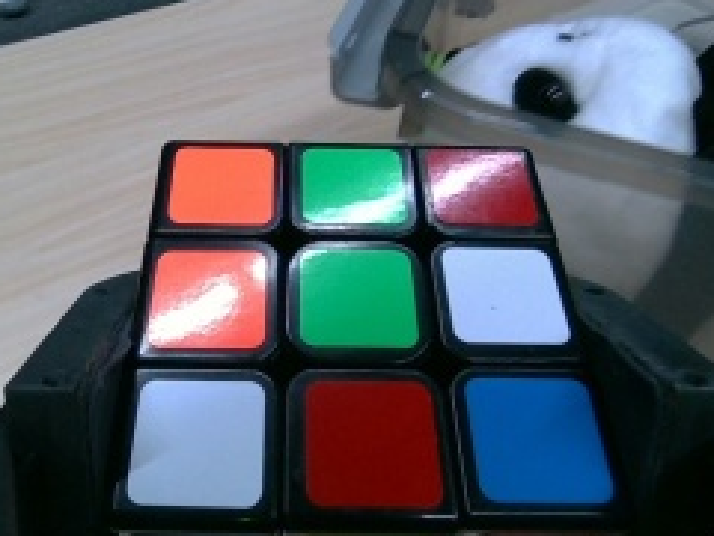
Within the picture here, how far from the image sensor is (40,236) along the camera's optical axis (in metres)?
0.30

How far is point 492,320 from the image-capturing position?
0.09 m

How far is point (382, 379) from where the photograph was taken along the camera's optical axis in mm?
81

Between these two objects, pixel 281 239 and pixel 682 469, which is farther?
pixel 281 239

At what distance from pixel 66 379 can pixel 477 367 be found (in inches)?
1.94

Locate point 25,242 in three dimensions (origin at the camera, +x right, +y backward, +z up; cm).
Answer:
(-15.9, -29.5, 1.2)

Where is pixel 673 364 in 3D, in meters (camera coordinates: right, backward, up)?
(0.035, -0.076, -0.011)

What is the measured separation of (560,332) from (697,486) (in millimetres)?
23

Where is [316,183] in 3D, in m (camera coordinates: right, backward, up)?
(-0.006, -0.099, 0.013)

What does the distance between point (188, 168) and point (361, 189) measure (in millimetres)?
27

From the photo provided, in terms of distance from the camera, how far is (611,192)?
0.20 meters

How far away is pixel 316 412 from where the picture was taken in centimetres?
7.7

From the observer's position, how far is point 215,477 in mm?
72

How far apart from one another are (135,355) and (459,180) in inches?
2.17

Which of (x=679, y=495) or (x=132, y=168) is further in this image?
(x=132, y=168)

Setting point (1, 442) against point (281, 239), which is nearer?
point (1, 442)

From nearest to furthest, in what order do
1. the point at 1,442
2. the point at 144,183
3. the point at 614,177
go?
the point at 1,442
the point at 614,177
the point at 144,183

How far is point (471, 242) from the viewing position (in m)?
0.10

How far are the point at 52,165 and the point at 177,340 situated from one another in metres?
0.29

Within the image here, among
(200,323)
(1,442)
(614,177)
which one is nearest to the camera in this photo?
(1,442)

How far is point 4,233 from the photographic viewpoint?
0.30 meters

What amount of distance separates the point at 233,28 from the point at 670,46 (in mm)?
285

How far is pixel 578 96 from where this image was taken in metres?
0.23
